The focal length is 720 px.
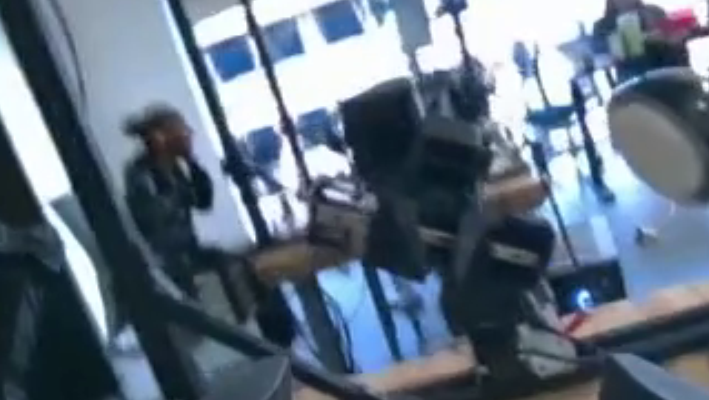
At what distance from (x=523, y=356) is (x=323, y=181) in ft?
1.188

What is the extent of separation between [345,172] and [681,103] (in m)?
0.265

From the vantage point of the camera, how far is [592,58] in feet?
12.139

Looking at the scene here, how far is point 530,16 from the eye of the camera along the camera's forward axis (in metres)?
3.918

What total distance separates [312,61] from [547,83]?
1.241m

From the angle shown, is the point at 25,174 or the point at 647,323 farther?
the point at 25,174

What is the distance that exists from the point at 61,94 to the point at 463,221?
0.433 m

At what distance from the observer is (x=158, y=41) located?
353.2 cm

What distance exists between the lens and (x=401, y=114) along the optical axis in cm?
56.6

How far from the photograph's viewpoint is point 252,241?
6.213 feet

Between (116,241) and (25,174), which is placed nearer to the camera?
(116,241)

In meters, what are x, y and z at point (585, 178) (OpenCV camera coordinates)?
(1.183, -0.105, 3.672)

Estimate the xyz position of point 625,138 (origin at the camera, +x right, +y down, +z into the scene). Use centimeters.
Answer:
(23.0, -5.1, 61.0)

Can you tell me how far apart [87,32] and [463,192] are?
131.39 inches

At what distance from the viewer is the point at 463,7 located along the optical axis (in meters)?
3.943

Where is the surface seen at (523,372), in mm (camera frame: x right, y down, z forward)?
(185, 188, 770)

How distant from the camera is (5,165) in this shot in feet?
9.452

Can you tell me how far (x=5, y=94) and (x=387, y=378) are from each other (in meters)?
2.546

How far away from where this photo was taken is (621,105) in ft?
1.939

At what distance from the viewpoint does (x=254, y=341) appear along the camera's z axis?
2.590ft
